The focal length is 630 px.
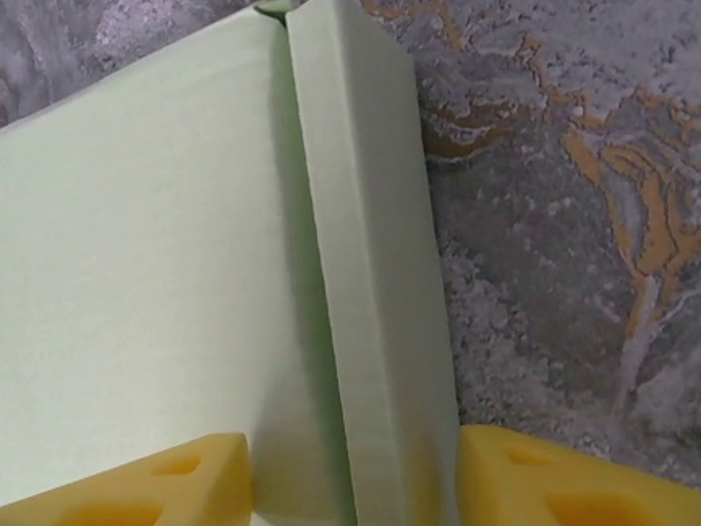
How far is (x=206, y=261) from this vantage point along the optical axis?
0.099 m

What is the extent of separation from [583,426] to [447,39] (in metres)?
0.074

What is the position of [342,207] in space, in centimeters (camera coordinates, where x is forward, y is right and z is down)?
(8.8, -0.1, -0.8)

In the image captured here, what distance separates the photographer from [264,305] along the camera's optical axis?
94 millimetres

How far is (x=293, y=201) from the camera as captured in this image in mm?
91

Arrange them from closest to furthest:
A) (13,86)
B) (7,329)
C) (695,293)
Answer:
(695,293)
(7,329)
(13,86)

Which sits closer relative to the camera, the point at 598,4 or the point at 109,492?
the point at 109,492

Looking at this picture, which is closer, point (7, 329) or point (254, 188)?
point (254, 188)

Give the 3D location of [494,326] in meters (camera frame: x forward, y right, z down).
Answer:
(0.118, 0.027, 0.011)

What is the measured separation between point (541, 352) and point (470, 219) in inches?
1.07

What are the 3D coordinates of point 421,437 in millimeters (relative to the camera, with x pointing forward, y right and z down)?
(94, 10, 25)

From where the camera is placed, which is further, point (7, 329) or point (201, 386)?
point (7, 329)

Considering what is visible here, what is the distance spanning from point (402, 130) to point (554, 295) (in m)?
0.039

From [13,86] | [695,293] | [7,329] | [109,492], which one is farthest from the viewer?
[13,86]

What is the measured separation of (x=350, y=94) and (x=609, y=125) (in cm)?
4.6

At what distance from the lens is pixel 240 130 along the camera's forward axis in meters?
0.095

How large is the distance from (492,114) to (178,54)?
0.185ft

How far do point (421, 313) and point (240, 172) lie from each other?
37mm

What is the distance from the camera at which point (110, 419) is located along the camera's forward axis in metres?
0.114

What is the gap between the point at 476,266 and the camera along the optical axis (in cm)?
11.9

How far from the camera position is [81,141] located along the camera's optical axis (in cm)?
11.5

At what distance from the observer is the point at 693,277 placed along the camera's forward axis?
0.323 feet

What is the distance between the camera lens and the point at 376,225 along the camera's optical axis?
0.292ft
